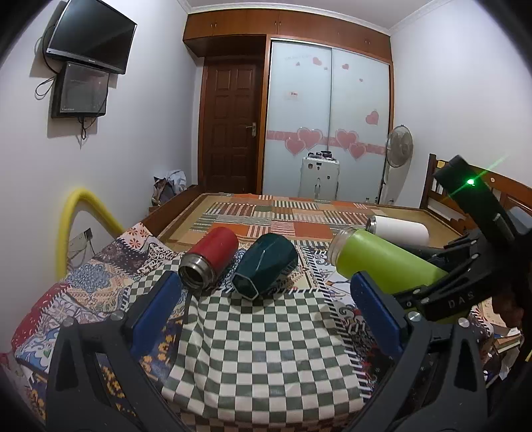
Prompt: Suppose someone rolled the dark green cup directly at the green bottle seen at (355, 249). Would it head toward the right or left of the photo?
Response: right

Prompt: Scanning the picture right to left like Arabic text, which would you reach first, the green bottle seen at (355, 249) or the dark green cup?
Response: the green bottle

